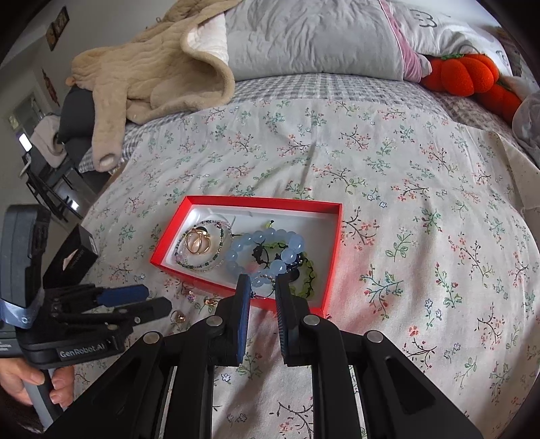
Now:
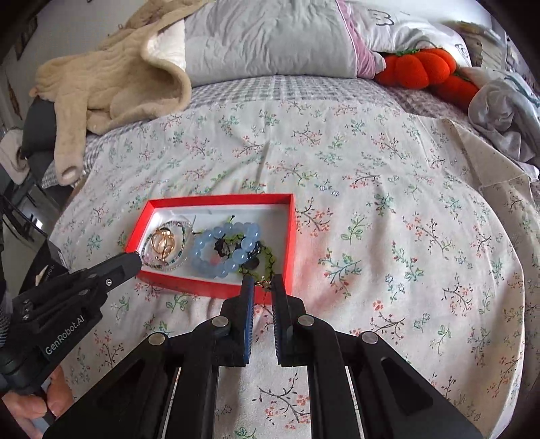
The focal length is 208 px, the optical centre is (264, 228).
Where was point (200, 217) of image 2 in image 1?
[240, 219]
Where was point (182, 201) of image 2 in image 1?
[221, 199]
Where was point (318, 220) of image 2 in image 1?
[364, 232]
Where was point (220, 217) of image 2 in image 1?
[261, 221]
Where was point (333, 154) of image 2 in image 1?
[381, 161]
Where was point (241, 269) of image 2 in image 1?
[276, 280]
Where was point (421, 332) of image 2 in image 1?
[449, 363]
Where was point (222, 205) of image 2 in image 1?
[265, 208]
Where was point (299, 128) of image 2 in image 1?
[347, 130]
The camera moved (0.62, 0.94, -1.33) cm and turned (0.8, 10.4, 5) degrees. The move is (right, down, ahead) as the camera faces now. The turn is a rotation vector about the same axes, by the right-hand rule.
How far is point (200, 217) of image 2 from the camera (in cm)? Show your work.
Match in image 1: (240, 219)
Lens distortion: small
With the camera's turn undone = (240, 219) rotated by (-0.8, -10.4, -5) degrees = (200, 226)
Disparity in y = 226 - 217 = 9 px, too small to triangulate
Depth: about 22.6 cm
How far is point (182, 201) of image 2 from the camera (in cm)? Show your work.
Match in image 1: (221, 199)
Lens distortion: small
With the camera's turn undone = (221, 199) rotated by (-0.8, -10.4, -5) degrees = (177, 206)
Disparity in x = 177 - 182 = -5 px, too small to triangulate
Depth: about 22.4 cm
